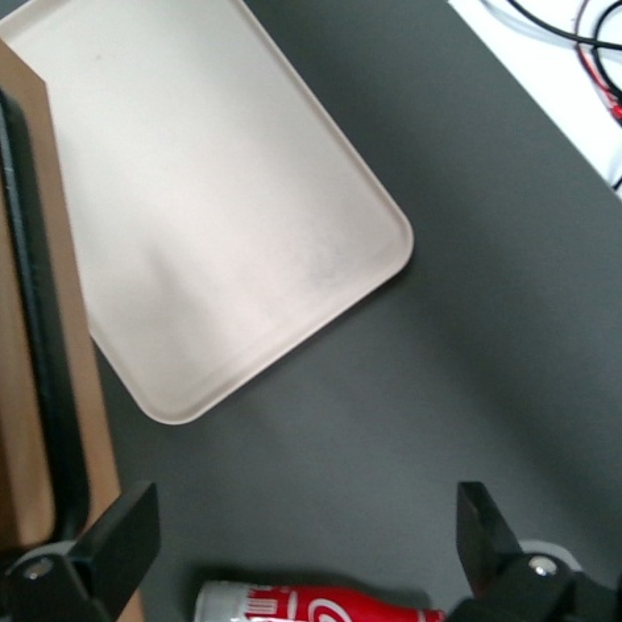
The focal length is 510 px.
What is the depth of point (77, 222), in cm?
43.7
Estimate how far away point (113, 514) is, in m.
0.122
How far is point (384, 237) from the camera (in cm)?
43.6
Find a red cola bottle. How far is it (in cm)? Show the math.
Position in the image: (315, 614)
Edge pixels: (195, 606), (407, 606)
Span in pixels = 407 − 195 = 212 px
Real span ≈ 17.1 cm
Depth = focal length × real span / span in pixels = 510 × 17.1 / 212 = 41.1 cm
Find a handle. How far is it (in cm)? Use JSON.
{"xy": [37, 331], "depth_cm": 16.9}
